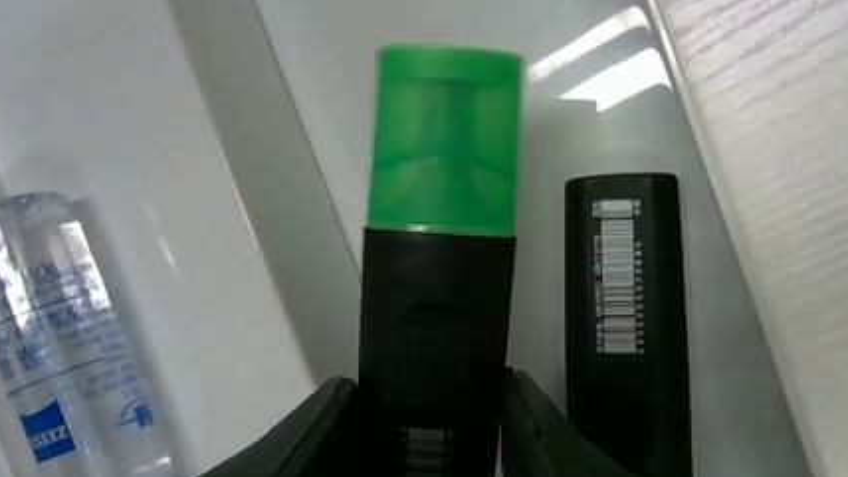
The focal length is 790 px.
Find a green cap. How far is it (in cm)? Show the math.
Location: (446, 123)
Opposite edges: (441, 230), (452, 48)
Apparent size = sqrt((452 - 441)^2 + (230 - 48)^2) = 182 px
Physical size: about 3.0 cm
Depth = focal length * physical size / apparent size = 790 * 3.0 / 182 = 13.0 cm
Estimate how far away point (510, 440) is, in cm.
12.6
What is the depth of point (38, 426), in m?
0.200
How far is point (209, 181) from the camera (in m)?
0.211
